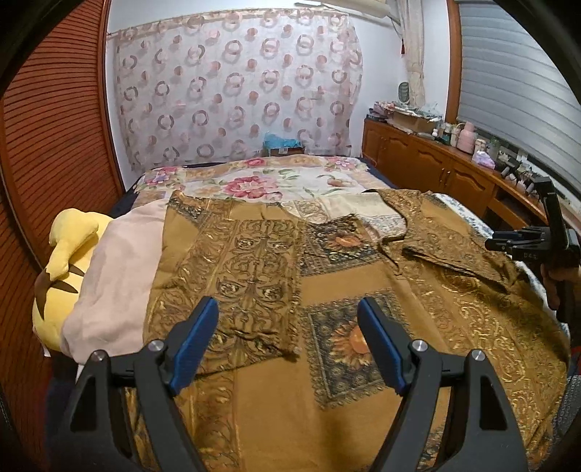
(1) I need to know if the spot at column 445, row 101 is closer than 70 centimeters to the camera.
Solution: No
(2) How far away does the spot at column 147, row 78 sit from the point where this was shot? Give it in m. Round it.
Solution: 1.22 meters
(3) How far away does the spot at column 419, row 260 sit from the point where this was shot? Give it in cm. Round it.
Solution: 24 centimeters
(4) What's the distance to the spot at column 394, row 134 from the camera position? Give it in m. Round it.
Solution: 1.57 meters
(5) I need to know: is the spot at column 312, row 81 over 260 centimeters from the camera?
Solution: No
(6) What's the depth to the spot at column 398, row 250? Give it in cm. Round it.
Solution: 26 centimeters
